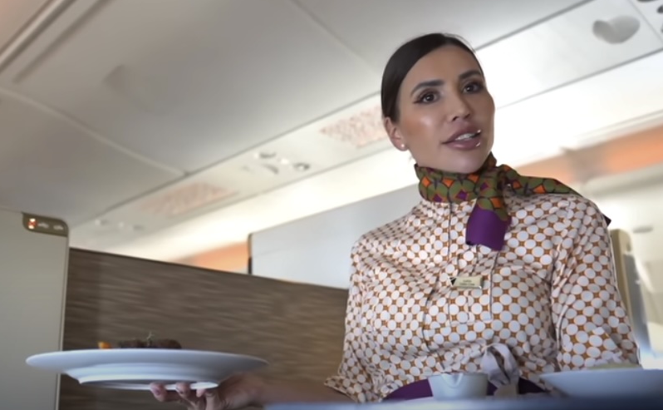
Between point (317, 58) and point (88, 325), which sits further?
point (317, 58)

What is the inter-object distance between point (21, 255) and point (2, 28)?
1.14 meters

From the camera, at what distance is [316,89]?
7.14 feet

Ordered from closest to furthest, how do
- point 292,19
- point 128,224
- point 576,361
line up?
point 576,361 < point 292,19 < point 128,224

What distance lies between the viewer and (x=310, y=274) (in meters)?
1.69

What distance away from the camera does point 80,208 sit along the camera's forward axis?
323cm

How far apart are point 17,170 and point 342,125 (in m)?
1.39

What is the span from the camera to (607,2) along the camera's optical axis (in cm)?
176

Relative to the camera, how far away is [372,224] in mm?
1606

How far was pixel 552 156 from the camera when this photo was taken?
250cm

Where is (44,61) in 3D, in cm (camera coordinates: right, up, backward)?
(-86, 43, -198)

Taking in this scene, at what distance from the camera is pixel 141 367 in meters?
0.71

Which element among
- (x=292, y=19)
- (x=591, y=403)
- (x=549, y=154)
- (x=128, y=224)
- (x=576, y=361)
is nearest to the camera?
(x=591, y=403)

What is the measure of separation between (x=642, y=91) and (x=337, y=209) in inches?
47.4

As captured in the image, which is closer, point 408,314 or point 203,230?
point 408,314

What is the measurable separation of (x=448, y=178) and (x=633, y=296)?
1328 millimetres

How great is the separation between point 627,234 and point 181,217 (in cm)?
223

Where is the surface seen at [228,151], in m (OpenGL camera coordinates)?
(-0.41, 0.21, -2.64)

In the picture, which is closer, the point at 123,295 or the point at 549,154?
the point at 123,295

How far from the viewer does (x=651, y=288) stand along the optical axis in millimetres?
2089

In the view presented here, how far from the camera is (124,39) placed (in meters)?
1.87

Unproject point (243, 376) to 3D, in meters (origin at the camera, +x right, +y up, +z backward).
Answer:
(-0.12, -0.23, -0.90)

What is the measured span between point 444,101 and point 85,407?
71 centimetres
